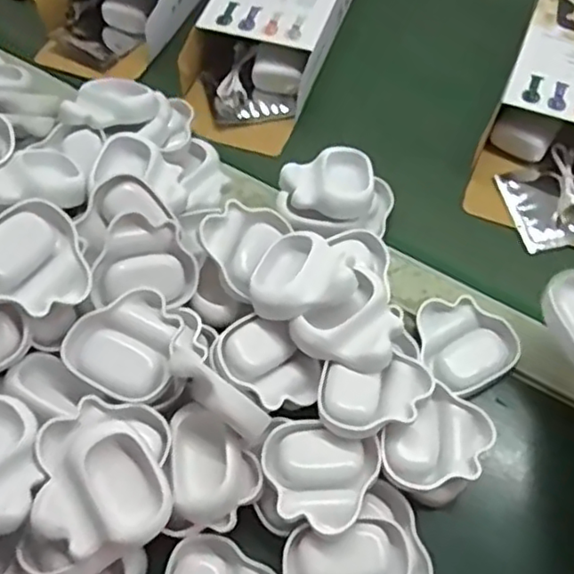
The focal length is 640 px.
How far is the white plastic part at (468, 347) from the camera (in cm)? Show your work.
Edges: (421, 347), (520, 347)
Actual span ≈ 6.4 cm
Span in pixels = 520 − 421 = 99 px
Depth = focal length × actual span / span in pixels = 640 × 6.4 / 99 = 41.4 cm
